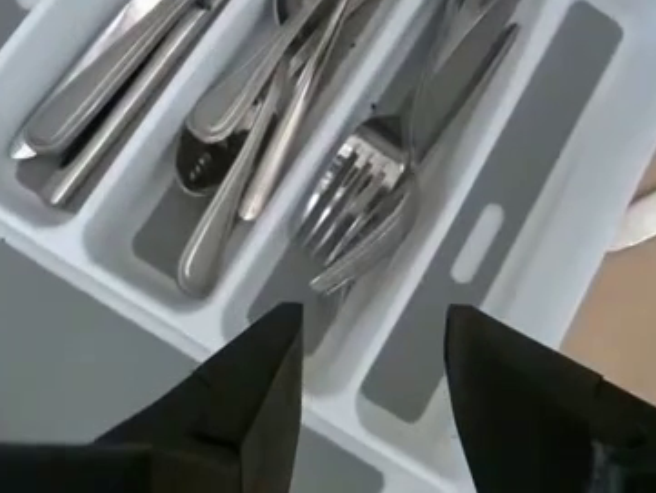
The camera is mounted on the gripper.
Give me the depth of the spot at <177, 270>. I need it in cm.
I'd estimate 24.1 centimetres.
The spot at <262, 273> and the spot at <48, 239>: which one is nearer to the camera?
That's the spot at <48, 239>.
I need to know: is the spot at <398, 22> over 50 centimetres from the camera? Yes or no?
no
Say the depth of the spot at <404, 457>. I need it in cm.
Approximately 24.4 centimetres.
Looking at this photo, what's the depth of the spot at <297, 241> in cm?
The spot at <297, 241> sits about 27.1 centimetres away.
